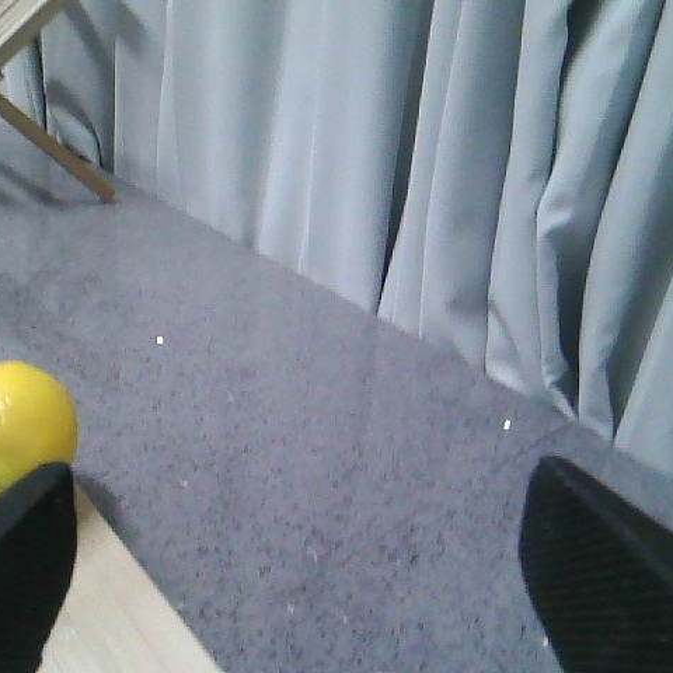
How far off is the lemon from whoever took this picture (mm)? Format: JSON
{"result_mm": 291}
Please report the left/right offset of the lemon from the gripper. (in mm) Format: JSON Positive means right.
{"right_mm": -128}
